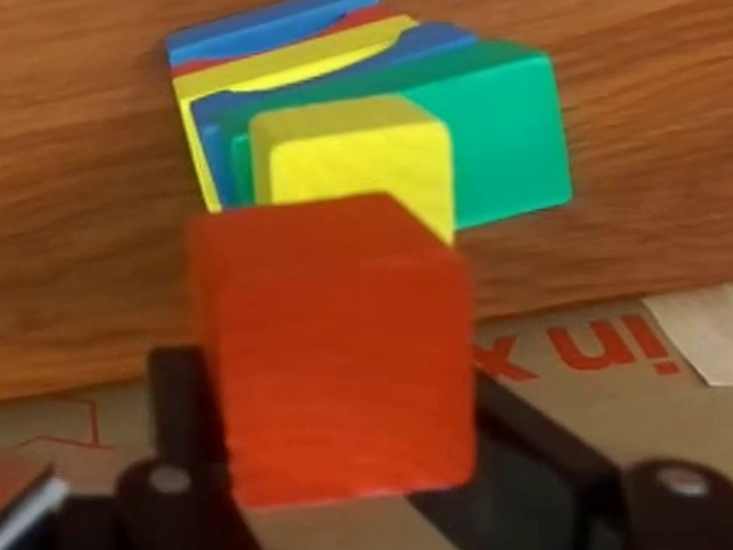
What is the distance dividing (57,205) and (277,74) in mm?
119

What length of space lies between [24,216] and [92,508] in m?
0.260

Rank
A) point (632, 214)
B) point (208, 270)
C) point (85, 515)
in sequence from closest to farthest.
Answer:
1. point (85, 515)
2. point (208, 270)
3. point (632, 214)

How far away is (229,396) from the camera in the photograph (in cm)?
13.9

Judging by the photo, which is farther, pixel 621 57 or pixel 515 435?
pixel 621 57

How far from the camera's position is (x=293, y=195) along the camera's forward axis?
0.664ft

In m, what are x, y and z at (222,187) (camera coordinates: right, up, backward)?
(-0.031, 0.019, -0.256)

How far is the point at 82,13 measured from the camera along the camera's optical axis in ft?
1.134

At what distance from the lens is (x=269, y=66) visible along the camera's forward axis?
0.288 m

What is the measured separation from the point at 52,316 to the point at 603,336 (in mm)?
182

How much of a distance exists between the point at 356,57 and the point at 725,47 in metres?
0.163

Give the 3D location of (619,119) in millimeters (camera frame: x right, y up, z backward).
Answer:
(77, 49, -394)

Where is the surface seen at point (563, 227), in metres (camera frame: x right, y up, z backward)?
(0.062, 0.015, -0.404)

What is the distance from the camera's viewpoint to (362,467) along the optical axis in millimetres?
145

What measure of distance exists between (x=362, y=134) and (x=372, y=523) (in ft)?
0.572

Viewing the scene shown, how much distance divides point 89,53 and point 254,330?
0.235 m

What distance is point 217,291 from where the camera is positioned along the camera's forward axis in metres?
0.138

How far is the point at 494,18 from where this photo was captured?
373 mm

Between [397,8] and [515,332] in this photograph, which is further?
[515,332]

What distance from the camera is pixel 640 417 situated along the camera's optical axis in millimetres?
381

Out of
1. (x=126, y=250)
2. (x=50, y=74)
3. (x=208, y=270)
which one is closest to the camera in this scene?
(x=208, y=270)

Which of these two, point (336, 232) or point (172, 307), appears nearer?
point (336, 232)

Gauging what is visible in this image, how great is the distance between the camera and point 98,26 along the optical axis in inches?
13.71
